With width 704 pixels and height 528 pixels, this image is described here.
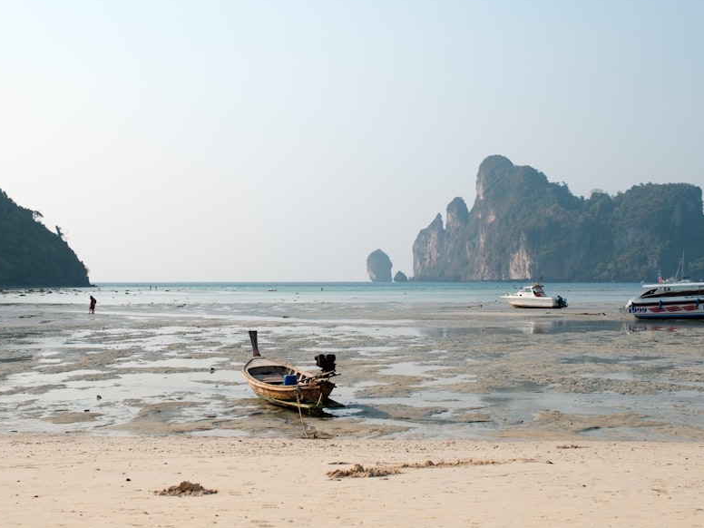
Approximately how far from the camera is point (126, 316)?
2362 inches

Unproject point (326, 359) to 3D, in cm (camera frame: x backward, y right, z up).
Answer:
(-1788, -64, -240)

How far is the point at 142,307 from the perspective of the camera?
78.5 m

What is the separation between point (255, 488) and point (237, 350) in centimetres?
2239

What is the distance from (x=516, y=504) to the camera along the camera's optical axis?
824 cm

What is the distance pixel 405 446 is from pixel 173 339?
26.3 meters

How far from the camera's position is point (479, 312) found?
64.0 m

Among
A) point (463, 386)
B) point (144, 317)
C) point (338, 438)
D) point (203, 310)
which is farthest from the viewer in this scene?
point (203, 310)

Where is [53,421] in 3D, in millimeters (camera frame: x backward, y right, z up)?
(-16084, -6664, -3514)

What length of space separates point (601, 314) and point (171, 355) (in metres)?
39.7

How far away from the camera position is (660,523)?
7423 millimetres

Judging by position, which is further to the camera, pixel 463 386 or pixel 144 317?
pixel 144 317

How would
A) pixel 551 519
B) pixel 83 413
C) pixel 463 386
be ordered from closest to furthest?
pixel 551 519 < pixel 83 413 < pixel 463 386

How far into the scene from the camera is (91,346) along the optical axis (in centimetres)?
3359

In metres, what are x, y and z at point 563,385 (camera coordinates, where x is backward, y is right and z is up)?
(-20.52, 6.14, -3.51)

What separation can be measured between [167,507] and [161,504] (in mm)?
174

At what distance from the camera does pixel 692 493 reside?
8826 mm

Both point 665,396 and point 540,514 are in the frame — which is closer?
point 540,514

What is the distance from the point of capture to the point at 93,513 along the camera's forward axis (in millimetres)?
8014

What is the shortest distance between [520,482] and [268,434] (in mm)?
6756

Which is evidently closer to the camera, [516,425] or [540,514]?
[540,514]

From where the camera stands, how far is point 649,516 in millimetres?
7704

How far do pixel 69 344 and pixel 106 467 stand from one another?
25905 mm
